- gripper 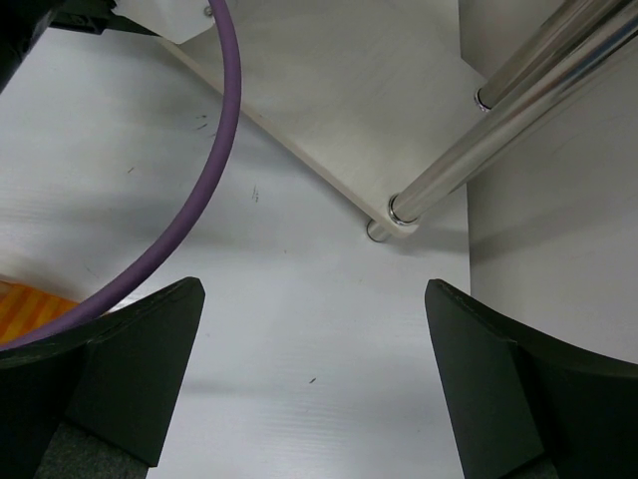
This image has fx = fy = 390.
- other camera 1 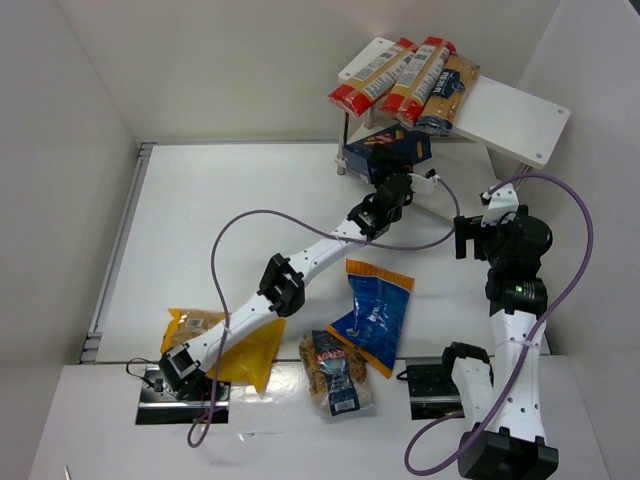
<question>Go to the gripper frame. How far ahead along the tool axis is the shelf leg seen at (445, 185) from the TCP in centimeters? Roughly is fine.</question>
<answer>12 centimetres</answer>
